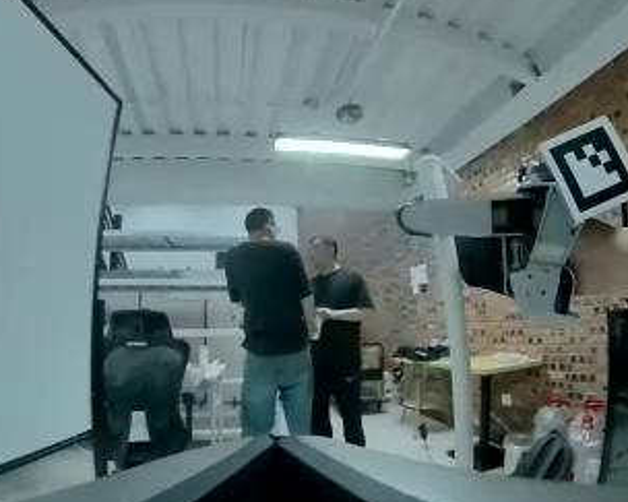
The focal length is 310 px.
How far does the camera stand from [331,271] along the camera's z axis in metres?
2.27

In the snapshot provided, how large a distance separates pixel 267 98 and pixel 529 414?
327.6cm

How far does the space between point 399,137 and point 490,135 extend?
3.187ft

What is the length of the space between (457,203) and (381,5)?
212.3 centimetres

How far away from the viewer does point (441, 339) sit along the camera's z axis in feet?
10.22

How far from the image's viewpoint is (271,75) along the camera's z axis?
225.1cm

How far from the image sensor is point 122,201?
123.77 inches

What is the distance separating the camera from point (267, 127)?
9.589ft

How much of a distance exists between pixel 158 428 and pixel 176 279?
137.4 cm

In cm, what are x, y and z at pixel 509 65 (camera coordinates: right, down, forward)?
(144.2, -135.4, 195.4)

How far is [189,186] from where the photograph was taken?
325.6cm

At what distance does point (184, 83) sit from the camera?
2195 mm

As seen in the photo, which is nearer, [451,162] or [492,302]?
[492,302]

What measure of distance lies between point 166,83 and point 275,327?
2087 millimetres

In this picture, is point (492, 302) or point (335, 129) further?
point (335, 129)

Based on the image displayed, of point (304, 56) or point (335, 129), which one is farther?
point (335, 129)

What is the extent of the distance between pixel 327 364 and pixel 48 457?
226.7cm

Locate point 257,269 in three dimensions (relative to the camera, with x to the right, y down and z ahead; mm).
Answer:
(-265, 86, 1433)

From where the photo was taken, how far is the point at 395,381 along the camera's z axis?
10.174 ft

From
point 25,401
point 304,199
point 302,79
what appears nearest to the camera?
point 25,401

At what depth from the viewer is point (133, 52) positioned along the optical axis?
177.7 centimetres

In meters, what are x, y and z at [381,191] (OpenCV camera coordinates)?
(0.839, -0.749, 3.867)

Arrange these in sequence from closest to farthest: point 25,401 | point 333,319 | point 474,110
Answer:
point 25,401, point 333,319, point 474,110
